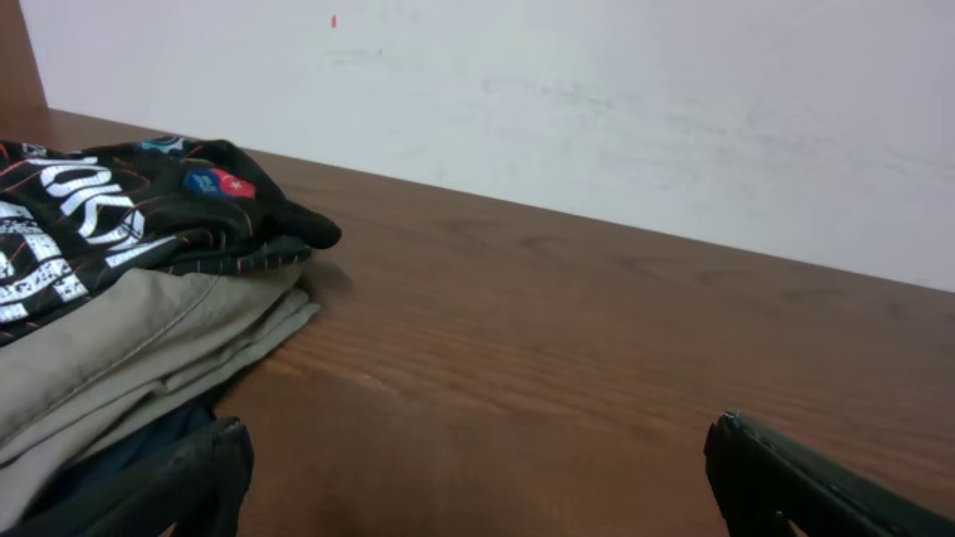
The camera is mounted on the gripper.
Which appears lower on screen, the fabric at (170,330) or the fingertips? the fingertips
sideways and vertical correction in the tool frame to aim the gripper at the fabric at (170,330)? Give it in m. left: 0.154 meters / down: 0.061 meters
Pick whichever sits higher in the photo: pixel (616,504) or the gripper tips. the gripper tips
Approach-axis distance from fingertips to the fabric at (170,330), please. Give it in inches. 5.2 inches
